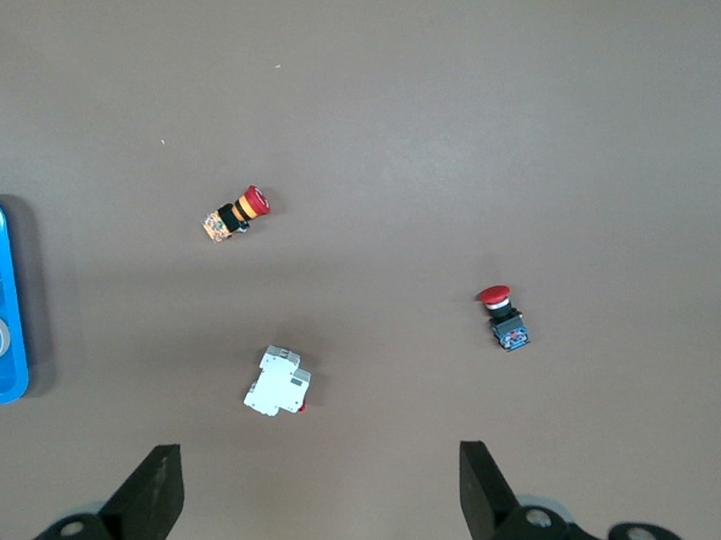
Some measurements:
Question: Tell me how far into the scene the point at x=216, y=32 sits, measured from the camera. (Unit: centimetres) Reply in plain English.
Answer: Roughly 55.7 centimetres.

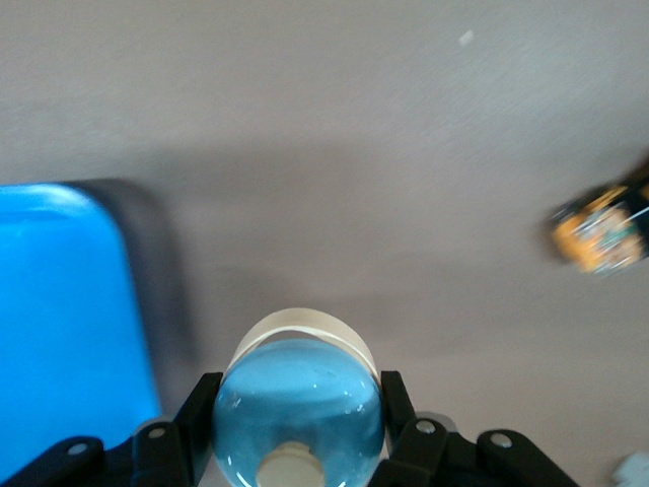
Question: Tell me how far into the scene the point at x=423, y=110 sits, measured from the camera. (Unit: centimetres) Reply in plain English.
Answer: Roughly 20.9 centimetres.

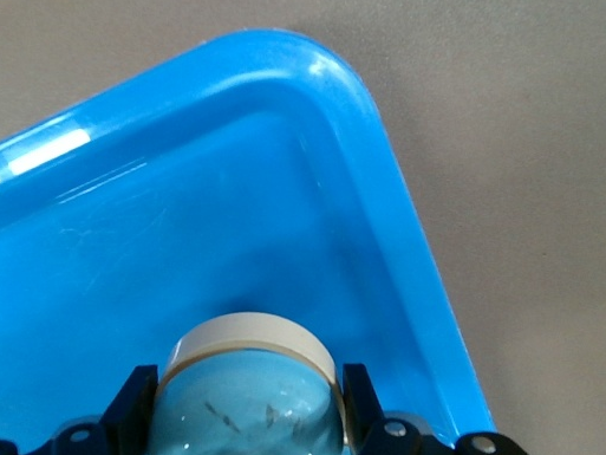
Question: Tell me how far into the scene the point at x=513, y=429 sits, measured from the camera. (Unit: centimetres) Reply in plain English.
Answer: Roughly 20.5 centimetres.

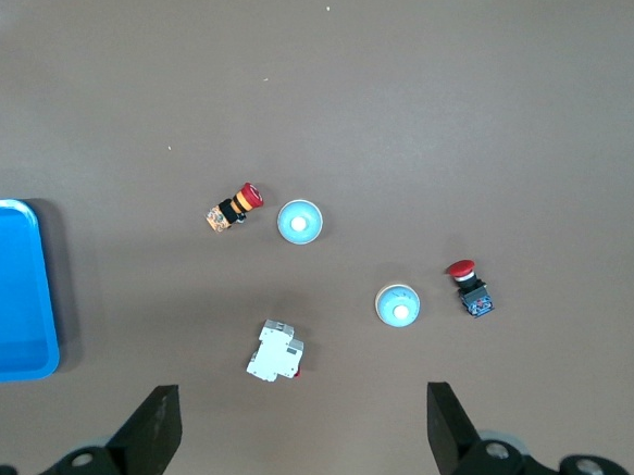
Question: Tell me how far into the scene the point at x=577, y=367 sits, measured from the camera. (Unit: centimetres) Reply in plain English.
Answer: Roughly 62.7 centimetres.

